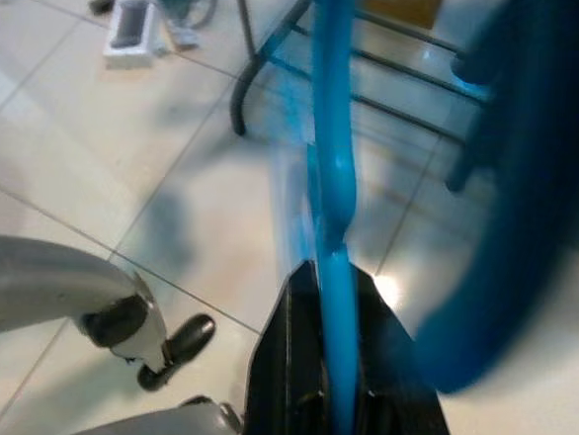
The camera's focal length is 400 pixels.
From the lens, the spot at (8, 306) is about 34.6 cm away.
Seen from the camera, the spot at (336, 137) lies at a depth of 6.8 cm.
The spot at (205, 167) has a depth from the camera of 100.7 cm.
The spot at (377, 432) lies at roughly 6.5 cm from the camera.
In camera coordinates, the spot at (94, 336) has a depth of 47.3 cm.
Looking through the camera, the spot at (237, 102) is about 97.3 cm away.
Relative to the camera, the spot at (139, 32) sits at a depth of 113.3 cm.
